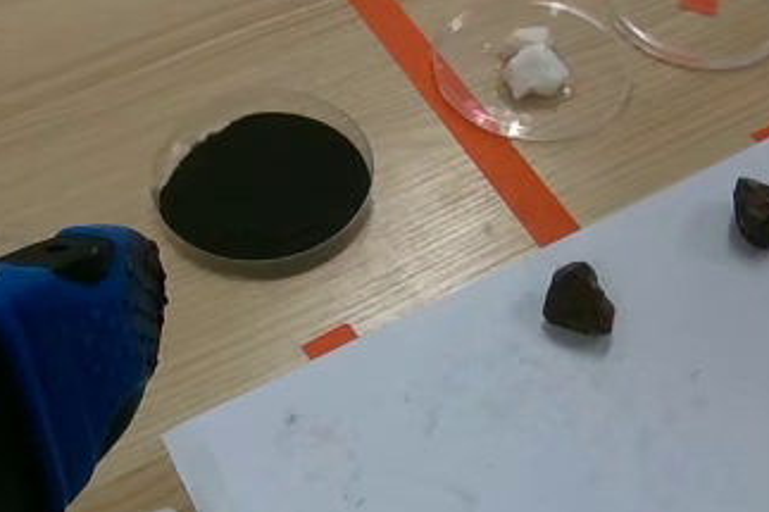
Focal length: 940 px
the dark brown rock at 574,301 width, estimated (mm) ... 24
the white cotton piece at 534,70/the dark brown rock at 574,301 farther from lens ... white cotton piece
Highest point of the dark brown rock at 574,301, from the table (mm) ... 20
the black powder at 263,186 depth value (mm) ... 380
